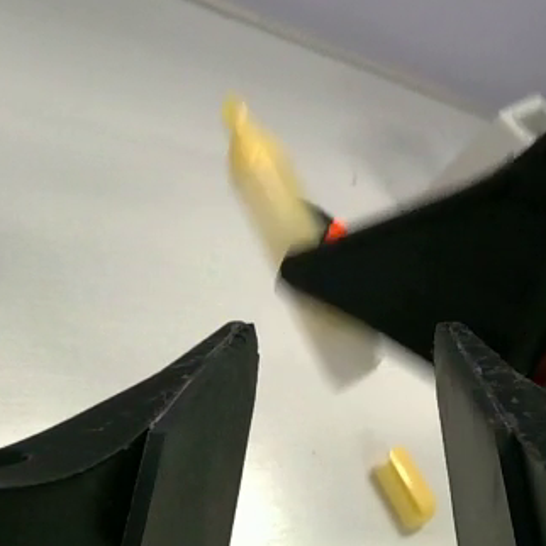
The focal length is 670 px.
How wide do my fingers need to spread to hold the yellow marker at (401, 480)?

~0.025 m.

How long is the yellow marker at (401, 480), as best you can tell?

~0.039 m.

